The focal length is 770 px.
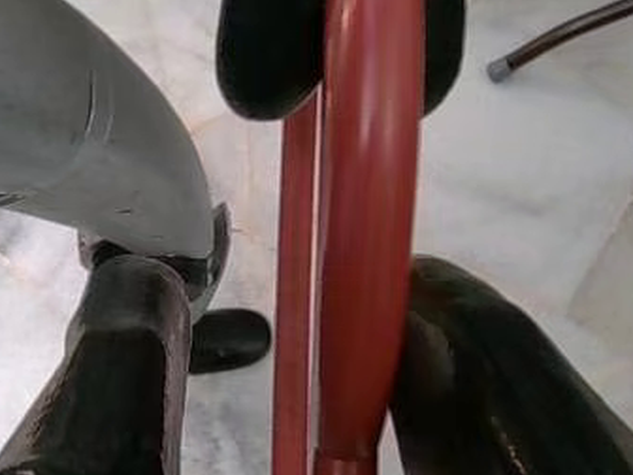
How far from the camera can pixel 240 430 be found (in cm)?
79.8

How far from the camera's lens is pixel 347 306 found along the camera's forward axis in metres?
0.071

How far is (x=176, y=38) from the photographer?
1009mm

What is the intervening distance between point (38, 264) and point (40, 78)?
644 millimetres

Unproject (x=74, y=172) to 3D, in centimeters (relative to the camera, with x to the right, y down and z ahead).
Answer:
(-10.1, -2.8, 30.9)

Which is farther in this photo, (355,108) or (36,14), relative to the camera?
(36,14)

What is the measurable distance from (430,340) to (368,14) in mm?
33

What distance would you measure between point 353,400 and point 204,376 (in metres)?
0.772

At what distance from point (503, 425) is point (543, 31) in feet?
3.356

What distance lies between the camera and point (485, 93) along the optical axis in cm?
97.8

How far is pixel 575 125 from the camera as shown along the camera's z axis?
963mm

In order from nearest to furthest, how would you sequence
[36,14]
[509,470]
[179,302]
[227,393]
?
[509,470]
[179,302]
[36,14]
[227,393]

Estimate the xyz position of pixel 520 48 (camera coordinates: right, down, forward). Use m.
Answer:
(0.242, -0.227, 0.964)

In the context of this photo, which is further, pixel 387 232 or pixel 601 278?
pixel 601 278

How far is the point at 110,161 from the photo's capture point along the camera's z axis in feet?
1.047

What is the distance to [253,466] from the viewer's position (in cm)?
78.2

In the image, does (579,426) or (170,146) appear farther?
(170,146)

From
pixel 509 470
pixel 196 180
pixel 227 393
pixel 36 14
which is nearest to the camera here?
pixel 509 470

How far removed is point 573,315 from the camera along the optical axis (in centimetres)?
86.4

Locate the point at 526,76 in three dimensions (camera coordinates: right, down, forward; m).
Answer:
(0.256, -0.199, 0.990)

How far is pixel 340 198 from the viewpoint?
2.69 inches

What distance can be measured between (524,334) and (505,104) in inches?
36.77

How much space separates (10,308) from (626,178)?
734 mm
